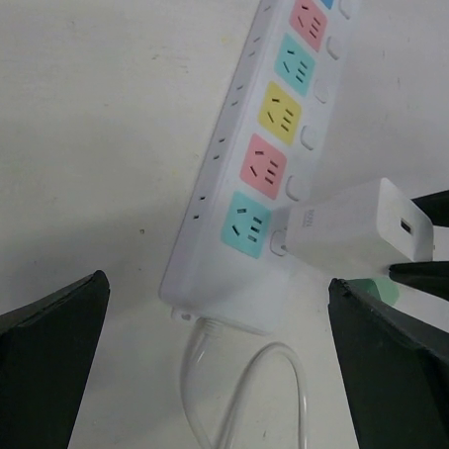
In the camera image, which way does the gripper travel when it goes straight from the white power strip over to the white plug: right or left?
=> Right.
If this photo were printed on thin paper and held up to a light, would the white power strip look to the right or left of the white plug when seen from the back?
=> Right.
